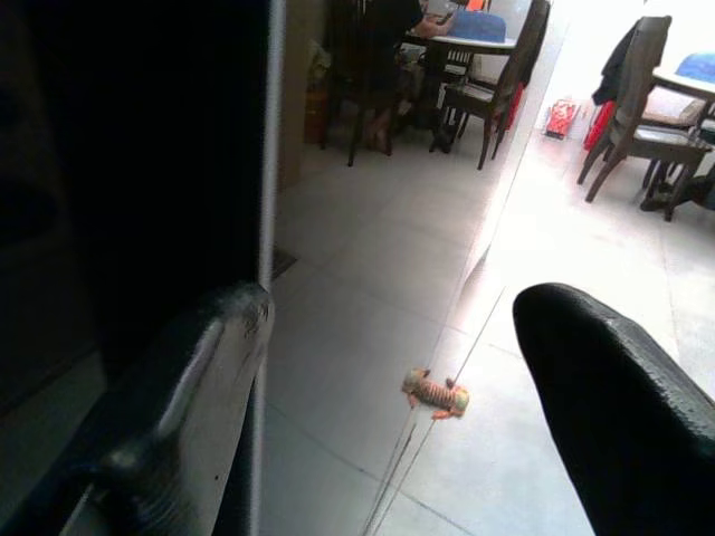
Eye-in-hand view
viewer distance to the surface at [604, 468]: 7.2cm
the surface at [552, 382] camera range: 8.8cm
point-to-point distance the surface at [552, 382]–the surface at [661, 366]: 2.4cm
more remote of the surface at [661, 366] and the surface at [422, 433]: the surface at [422, 433]
